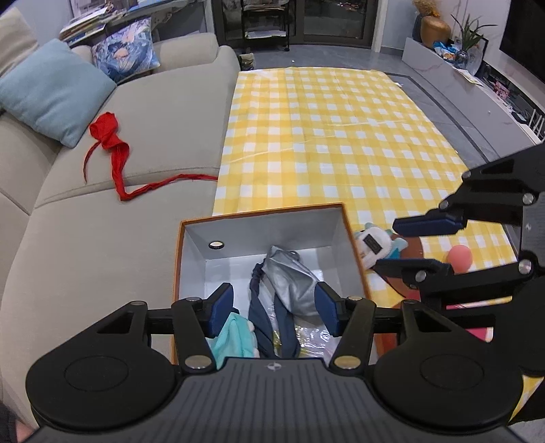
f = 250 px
Query: Along the viewing direction, how far away is the low white cabinet at (439,61)?
A. 69.2cm B. 14.5cm C. 151.2cm D. 31.7cm
Result: C. 151.2cm
Query: I want to know how far the pink ball at (459,258) is from the camera.
A. 78.8cm B. 7.8cm C. 16.9cm D. 36.5cm
Result: D. 36.5cm
Query: The yellow checked cloth at (340,129) closer than the white plush toy at (373,245)?
A. No B. Yes
Result: A. No
Query: The red cloth at (109,136) — depth?
A. 109.3cm B. 15.0cm C. 29.1cm D. 56.4cm
Result: D. 56.4cm
Query: How long would a straight line from the orange-rimmed box at (272,232) to the beige sofa at (153,112) be?
A. 331.6cm B. 187.3cm C. 59.8cm D. 105.8cm
Result: C. 59.8cm
Query: Let me know the depth of the orange-rimmed box at (272,232).
A. 310.0cm B. 151.7cm C. 74.2cm D. 36.3cm
Result: D. 36.3cm
Query: Would you say the beige sofa at (153,112) is behind the silver cloth at (292,279), depth-wise, from the camera's view?
A. No B. Yes
Result: B. Yes
Query: Figure out whether the surface at (267,39) or the surface at (481,180) is nearer the camera.
A. the surface at (481,180) B. the surface at (267,39)
Result: A. the surface at (481,180)
